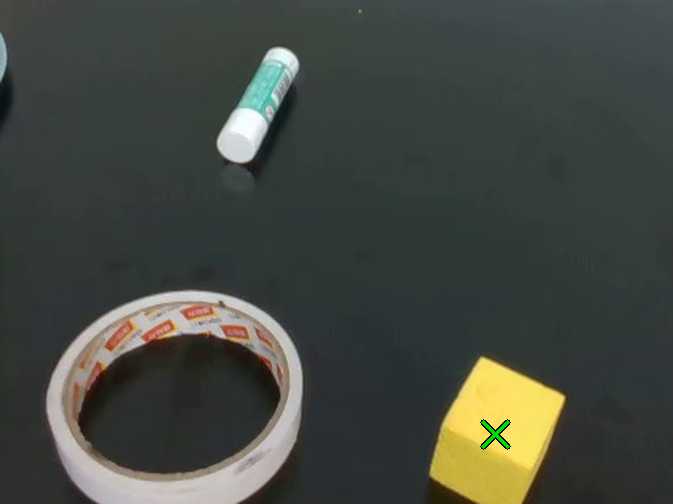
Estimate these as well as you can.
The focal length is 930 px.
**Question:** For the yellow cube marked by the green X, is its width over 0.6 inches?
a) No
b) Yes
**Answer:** b

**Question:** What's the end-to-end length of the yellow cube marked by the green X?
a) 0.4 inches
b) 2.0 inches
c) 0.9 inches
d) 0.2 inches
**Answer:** b

